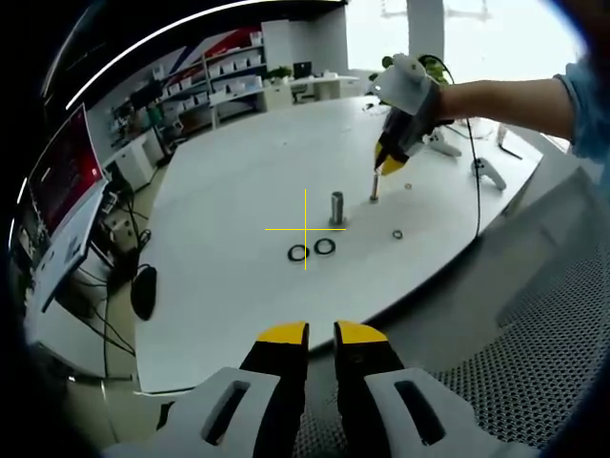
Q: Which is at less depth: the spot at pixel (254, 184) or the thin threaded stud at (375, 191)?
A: thin threaded stud at (375, 191)
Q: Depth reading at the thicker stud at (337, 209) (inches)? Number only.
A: 13.0
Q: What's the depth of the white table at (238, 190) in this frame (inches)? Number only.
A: 18.8
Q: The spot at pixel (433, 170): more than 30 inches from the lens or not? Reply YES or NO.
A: NO
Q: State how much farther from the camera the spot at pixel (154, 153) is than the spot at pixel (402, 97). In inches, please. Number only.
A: 103.3
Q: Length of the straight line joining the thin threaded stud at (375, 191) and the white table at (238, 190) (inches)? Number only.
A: 12.8
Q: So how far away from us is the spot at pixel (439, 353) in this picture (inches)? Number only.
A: 7.8
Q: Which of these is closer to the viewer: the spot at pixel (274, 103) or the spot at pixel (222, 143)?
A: spot at pixel (222, 143)
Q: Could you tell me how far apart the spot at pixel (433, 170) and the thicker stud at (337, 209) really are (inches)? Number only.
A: 13.8
